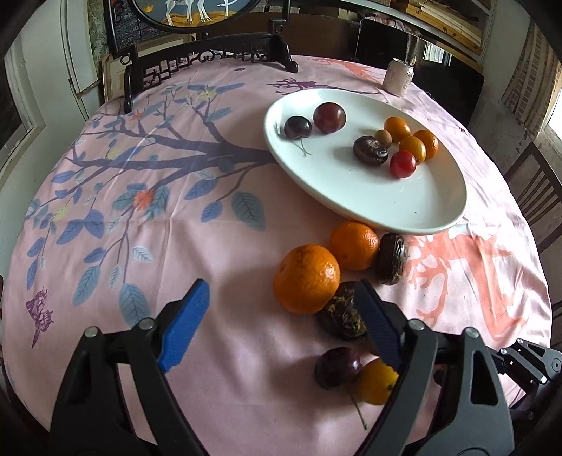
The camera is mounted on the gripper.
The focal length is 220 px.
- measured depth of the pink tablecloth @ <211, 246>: 6.5 inches
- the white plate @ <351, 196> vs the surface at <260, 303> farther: the white plate @ <351, 196>
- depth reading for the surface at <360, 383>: 3.9 inches
